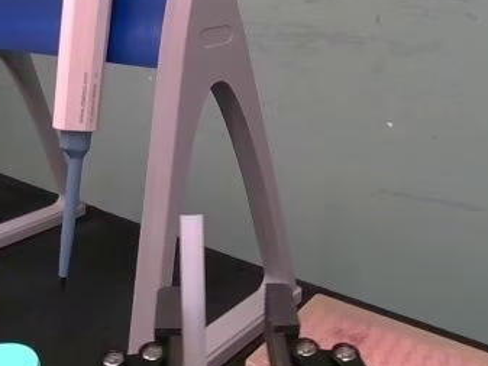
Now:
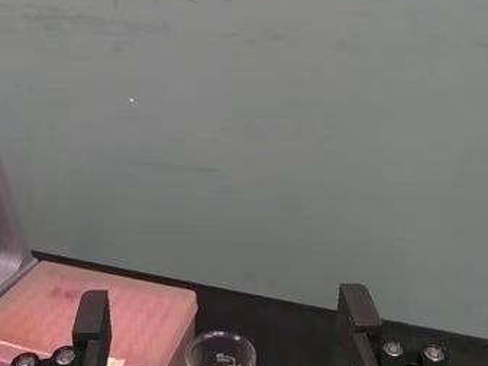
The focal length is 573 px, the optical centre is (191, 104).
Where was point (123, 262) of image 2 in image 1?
[369, 300]
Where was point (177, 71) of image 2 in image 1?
[448, 95]
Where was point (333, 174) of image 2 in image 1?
out of view
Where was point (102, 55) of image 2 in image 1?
[360, 75]
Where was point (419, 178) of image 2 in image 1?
out of view
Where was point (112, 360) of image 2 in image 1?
out of view
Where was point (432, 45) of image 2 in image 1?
out of view
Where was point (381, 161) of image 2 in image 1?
out of view
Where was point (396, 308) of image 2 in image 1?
out of view
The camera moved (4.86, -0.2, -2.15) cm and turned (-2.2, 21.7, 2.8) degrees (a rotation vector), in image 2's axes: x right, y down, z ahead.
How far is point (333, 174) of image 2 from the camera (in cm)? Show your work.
Same point in image 1: out of view, so can't triangulate
Depth ≈ 68.1 cm
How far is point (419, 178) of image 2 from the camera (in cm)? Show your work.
Same point in image 1: out of view, so can't triangulate
Depth ≈ 64.8 cm
